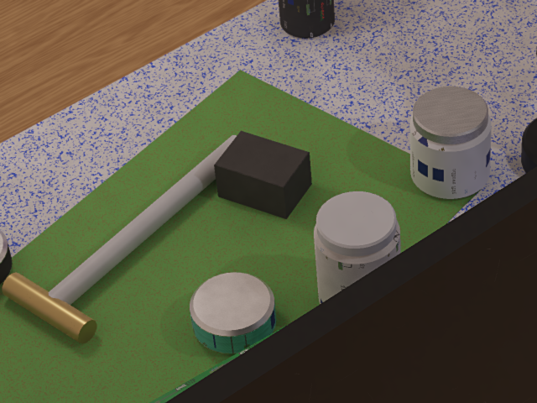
Please report the distance between the lens and the box at (x=263, y=175). Use feet. Format: JSON
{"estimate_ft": 5.9}

Please report the distance between the lens and the can at (x=232, y=312). Use feet. Format: JSON
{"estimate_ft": 5.5}

Please report the distance between the lens and the jar at (x=352, y=239). Use feet. Format: JSON
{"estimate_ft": 5.4}

Does the box at (x=263, y=175) have a width larger than 0.4 feet? Format: JSON
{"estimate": false}

